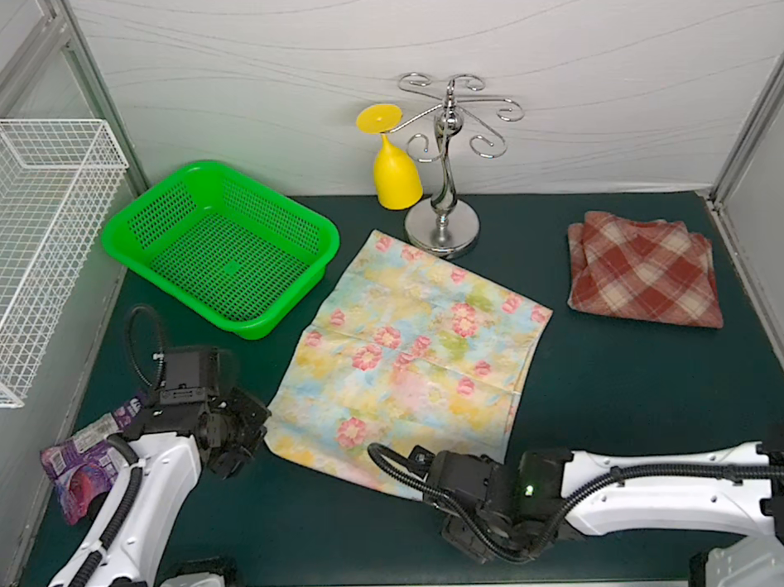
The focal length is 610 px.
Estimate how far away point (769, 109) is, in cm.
109.9
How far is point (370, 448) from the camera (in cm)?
64.2
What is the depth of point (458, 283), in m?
1.093
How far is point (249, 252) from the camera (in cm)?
114.1
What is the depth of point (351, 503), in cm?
84.5
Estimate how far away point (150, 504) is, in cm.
50.3
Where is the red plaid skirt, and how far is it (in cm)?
(646, 269), 109.6 cm
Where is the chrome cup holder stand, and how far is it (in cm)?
(446, 223), 116.9 cm
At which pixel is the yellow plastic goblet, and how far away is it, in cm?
(397, 179), 104.1 cm
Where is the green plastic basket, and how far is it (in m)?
(225, 243), 1.152 m
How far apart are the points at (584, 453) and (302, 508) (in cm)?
45.9
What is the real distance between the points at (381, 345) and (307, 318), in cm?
14.4
